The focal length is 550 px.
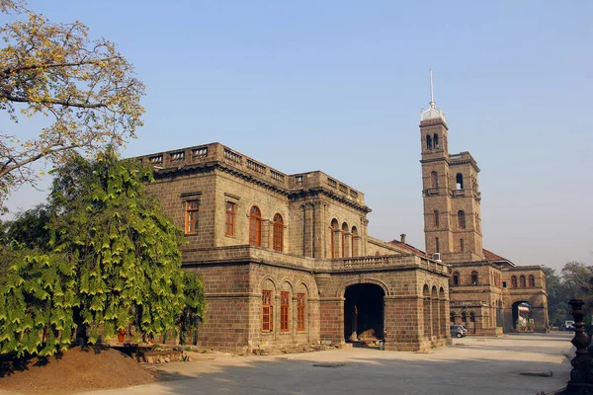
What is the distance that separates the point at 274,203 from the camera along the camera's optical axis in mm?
33438

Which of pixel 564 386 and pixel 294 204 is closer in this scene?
pixel 564 386

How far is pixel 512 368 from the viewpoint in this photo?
21.3 meters

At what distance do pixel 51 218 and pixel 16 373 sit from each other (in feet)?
15.2

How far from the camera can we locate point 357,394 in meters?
14.4

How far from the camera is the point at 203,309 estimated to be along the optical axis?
2211cm

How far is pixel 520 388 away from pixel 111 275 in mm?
12327

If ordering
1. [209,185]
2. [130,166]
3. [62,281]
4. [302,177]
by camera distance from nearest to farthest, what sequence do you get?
[62,281] → [130,166] → [209,185] → [302,177]

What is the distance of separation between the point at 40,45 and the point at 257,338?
635 inches

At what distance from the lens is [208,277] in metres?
27.0

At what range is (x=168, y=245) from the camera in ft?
61.3

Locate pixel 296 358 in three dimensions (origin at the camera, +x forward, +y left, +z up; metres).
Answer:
(24.48, -0.02, -7.17)

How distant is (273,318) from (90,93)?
50.5ft

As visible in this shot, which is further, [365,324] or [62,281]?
[365,324]

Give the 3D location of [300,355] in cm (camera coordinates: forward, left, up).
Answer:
(2598, -21, -747)

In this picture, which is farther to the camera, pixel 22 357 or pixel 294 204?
pixel 294 204

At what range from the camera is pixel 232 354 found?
983 inches

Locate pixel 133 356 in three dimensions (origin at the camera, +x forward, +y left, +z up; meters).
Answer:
(20.53, 6.05, -5.94)

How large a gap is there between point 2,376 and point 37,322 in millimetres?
2182

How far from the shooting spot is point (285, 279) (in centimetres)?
2895

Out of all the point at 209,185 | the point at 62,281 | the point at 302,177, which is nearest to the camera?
the point at 62,281

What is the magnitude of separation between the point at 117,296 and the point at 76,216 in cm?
284

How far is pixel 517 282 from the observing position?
7081cm
